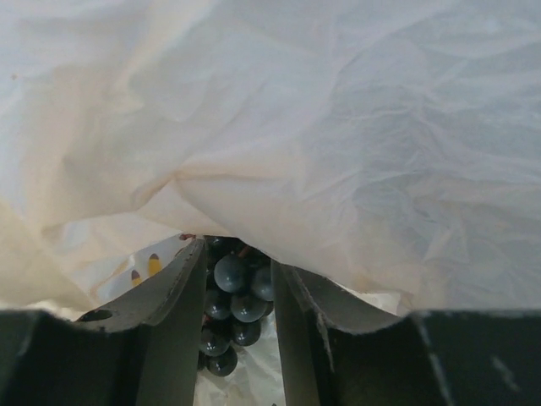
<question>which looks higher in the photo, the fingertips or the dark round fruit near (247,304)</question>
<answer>In the photo, the fingertips appear higher than the dark round fruit near (247,304).</answer>
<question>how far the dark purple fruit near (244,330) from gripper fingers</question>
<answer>About 5.5 cm straight-line.</answer>
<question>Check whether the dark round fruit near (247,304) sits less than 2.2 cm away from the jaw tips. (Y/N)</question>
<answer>N</answer>
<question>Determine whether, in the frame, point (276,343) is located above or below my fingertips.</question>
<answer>Point (276,343) appears below the fingertips in the frame.</answer>
